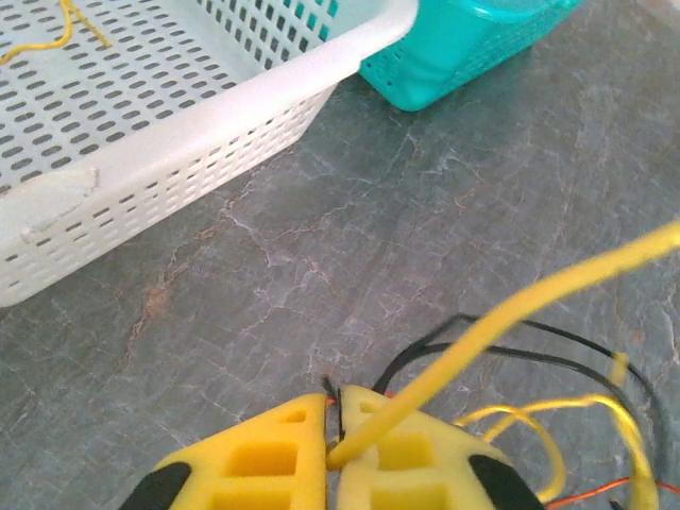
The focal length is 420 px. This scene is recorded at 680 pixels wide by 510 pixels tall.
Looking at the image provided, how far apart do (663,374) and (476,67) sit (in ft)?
0.744

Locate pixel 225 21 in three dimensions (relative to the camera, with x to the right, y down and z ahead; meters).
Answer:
(-0.072, -0.155, 0.274)

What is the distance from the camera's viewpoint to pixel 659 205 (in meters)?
0.314

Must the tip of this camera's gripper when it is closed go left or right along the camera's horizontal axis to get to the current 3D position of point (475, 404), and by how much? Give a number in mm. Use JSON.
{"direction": "right", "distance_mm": 73}

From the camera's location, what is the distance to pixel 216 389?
198mm

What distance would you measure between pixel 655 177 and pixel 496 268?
18.0 cm

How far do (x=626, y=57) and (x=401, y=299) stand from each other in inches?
13.97

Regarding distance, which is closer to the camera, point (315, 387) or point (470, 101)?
point (315, 387)

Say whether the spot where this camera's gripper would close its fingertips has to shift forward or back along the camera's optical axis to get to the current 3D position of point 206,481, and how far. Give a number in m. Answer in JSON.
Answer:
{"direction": "back", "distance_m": 0.036}

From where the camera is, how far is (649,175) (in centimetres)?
32.7

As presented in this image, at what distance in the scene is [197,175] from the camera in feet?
0.633

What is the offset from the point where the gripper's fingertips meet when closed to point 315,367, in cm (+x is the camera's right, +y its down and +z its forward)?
(-1.1, 2.2, 11.9)

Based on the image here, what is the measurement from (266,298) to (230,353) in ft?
0.111

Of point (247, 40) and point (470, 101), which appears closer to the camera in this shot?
point (247, 40)

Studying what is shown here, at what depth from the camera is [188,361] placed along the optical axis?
0.660ft

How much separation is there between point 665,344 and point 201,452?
0.989 feet

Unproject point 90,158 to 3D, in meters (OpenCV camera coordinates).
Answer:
(-0.070, -0.028, 0.119)

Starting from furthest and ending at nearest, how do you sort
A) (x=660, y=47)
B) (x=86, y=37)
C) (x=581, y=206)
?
(x=660, y=47) → (x=581, y=206) → (x=86, y=37)

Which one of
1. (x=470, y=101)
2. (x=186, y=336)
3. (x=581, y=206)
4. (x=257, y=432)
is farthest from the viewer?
(x=470, y=101)

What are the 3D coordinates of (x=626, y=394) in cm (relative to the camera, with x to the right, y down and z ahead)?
(16.9, 8.0, 24.0)

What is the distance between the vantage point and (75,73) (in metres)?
0.251

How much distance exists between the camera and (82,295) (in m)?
0.204

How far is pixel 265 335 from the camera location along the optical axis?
0.214 meters

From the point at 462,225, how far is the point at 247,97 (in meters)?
0.173

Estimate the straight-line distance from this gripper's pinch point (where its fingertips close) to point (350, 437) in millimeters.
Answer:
26

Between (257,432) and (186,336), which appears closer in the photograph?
(257,432)

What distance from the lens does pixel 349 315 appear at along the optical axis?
0.228m
